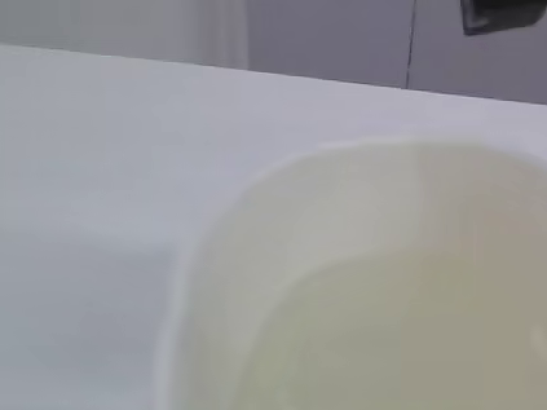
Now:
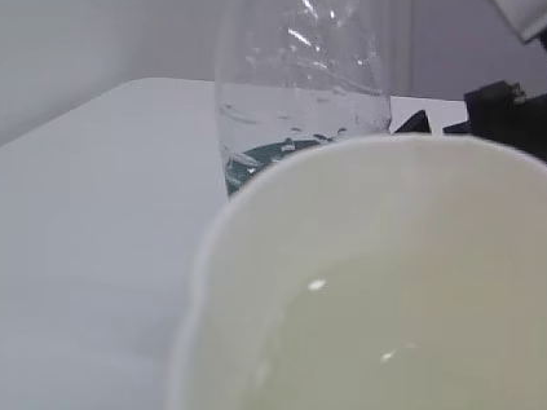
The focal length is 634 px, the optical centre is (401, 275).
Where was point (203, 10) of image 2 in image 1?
out of view
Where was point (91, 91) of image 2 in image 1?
out of view
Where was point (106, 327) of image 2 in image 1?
out of view
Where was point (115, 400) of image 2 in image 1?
out of view
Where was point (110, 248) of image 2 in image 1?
out of view
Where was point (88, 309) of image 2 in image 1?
out of view
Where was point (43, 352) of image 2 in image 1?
out of view
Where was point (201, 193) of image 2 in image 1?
out of view
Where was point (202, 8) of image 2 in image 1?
out of view
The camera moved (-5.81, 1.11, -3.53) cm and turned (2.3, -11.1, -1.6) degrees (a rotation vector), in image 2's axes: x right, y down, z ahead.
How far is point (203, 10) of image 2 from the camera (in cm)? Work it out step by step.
In image 1: out of view, so can't triangulate
Depth by eye ≈ 65.7 cm
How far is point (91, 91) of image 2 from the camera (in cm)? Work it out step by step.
In image 1: out of view, so can't triangulate
Depth by eye ≈ 52.7 cm
